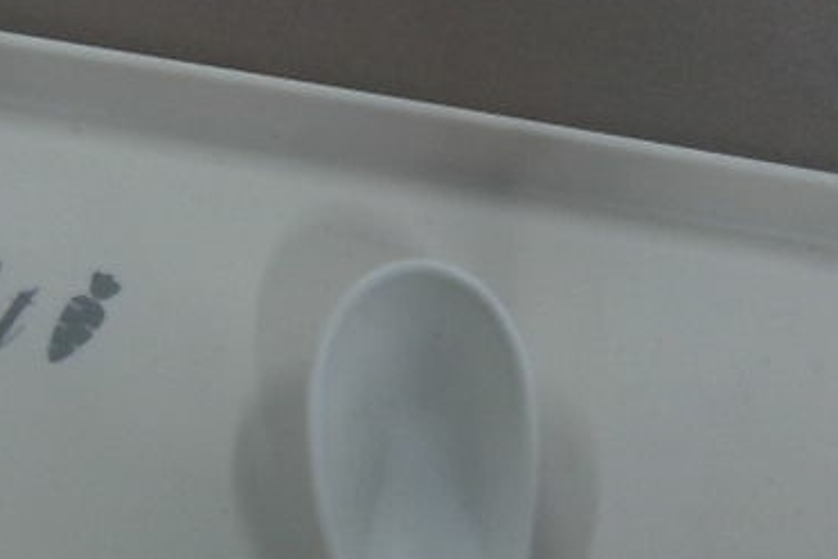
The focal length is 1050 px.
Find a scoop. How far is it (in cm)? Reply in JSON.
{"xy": [422, 409], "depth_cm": 17.1}
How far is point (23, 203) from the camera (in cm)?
18.8
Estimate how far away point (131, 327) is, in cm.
18.2
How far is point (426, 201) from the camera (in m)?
0.19
